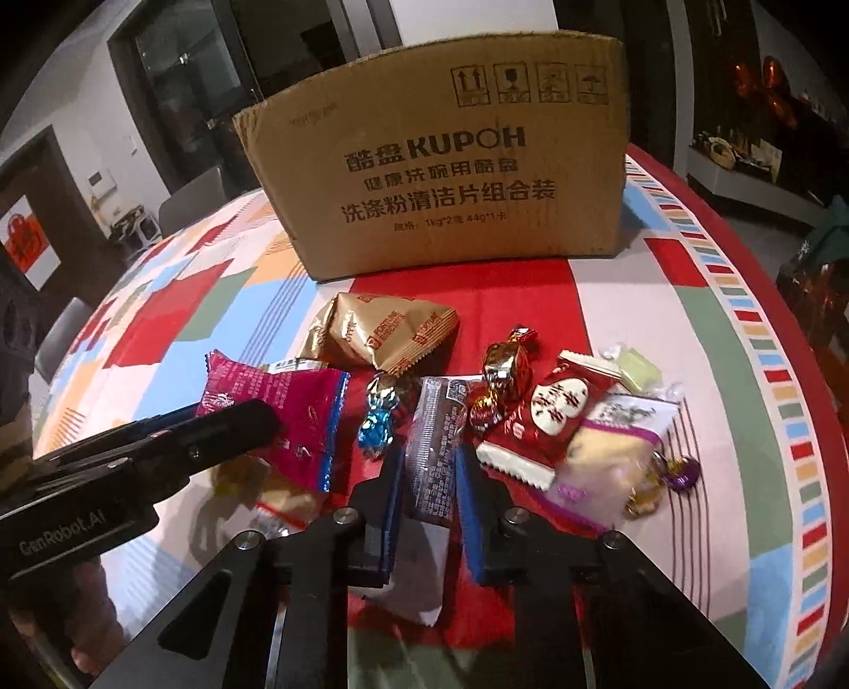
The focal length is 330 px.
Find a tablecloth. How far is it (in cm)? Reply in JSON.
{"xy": [609, 296], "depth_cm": 17.5}
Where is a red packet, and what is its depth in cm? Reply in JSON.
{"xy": [546, 418], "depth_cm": 11.8}
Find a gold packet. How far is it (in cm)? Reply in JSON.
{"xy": [382, 333], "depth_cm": 14.9}
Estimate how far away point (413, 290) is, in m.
0.216
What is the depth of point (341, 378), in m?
0.142
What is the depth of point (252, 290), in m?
0.282
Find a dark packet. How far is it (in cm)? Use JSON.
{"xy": [433, 455], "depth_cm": 11.8}
